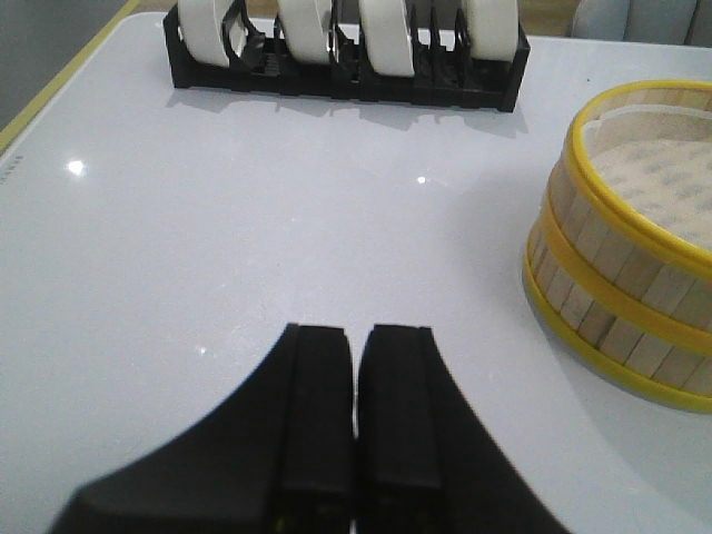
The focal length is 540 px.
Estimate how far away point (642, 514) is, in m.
0.322
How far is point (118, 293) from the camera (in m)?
0.421
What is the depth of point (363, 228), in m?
0.491
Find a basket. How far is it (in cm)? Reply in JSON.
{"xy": [619, 255], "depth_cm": 33.3}
